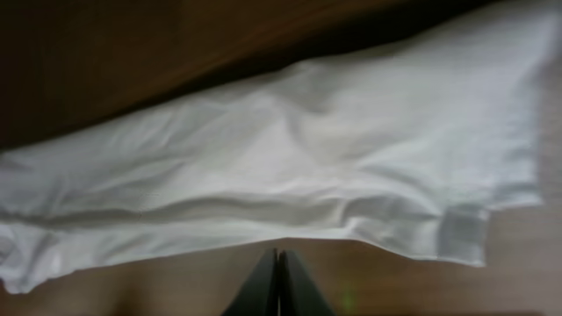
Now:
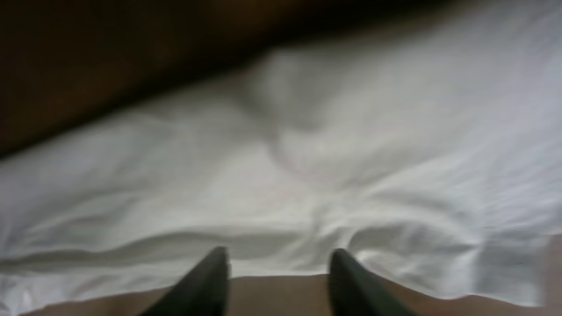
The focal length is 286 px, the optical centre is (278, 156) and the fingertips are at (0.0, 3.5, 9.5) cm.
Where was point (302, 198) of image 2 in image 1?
[309, 170]
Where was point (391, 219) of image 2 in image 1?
[375, 191]
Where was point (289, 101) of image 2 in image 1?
[306, 92]
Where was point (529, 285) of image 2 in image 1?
[476, 247]
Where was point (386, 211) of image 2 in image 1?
[372, 184]
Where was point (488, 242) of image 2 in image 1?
[446, 213]
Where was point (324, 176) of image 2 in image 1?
[326, 153]
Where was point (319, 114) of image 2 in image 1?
[325, 104]
